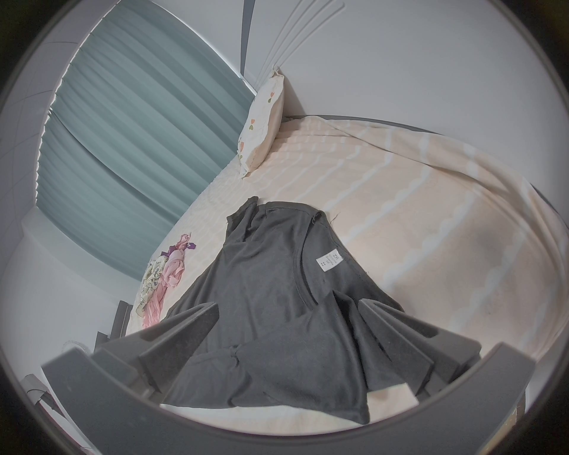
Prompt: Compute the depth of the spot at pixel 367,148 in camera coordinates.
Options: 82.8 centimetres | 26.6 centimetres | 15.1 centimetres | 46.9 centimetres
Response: 26.6 centimetres

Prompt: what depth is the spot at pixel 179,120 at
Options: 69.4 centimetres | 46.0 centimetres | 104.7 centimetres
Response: 104.7 centimetres

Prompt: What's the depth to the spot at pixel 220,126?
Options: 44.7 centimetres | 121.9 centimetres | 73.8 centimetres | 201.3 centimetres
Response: 121.9 centimetres

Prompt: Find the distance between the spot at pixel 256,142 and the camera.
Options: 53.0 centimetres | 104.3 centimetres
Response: 53.0 centimetres

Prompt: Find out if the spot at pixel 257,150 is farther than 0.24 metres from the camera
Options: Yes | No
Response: Yes

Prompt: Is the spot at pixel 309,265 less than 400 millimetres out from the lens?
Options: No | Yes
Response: Yes

